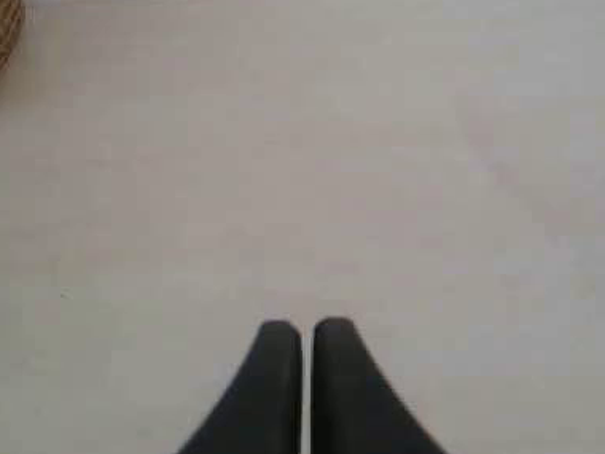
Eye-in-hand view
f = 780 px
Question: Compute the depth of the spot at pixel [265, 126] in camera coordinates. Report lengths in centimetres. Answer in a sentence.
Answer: The range from the camera to the spot at pixel [265, 126] is 48.7cm.

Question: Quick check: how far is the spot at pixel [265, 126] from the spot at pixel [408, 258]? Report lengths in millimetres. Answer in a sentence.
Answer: The direct distance between the spot at pixel [265, 126] and the spot at pixel [408, 258] works out to 149mm.

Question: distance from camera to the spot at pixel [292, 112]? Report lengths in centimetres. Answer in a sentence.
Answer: The distance from the camera to the spot at pixel [292, 112] is 49.8cm.

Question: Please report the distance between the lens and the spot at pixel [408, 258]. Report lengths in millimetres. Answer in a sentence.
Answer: From the viewpoint of this photo, the spot at pixel [408, 258] is 385mm away.

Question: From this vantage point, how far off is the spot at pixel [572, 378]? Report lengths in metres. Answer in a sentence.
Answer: The spot at pixel [572, 378] appears at a camera distance of 0.323m.

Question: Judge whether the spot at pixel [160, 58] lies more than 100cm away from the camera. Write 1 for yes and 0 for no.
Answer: 0

